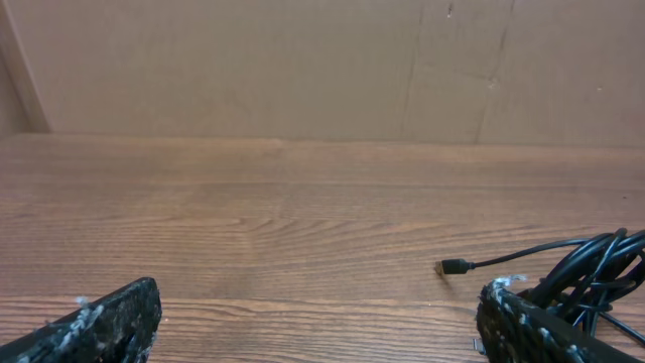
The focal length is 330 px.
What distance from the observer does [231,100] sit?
56.6 cm

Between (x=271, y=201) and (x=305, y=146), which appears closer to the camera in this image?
(x=271, y=201)

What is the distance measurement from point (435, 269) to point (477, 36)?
1.315ft

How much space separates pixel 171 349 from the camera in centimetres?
25.4

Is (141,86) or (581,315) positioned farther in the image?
(141,86)

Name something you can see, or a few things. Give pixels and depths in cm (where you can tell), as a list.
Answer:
- cables (595, 263)
- cardboard wall (301, 61): 53.9 cm

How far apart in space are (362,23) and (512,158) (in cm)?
34.3

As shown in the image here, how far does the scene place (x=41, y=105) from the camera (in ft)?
1.856

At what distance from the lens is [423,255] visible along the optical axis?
353mm

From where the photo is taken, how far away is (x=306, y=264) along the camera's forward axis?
33.6 cm

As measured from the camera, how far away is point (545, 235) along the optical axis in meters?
0.387

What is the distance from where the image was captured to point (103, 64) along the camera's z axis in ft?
1.752

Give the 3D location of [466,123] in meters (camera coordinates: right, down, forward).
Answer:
(0.260, -0.107, 0.595)

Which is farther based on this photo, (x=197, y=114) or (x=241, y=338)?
(x=197, y=114)

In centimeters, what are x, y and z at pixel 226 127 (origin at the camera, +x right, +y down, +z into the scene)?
(-17.5, -9.9, 59.1)

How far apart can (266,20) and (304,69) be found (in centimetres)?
9.3

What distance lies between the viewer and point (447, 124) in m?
0.595

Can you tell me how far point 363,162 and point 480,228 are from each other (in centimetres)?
20.8
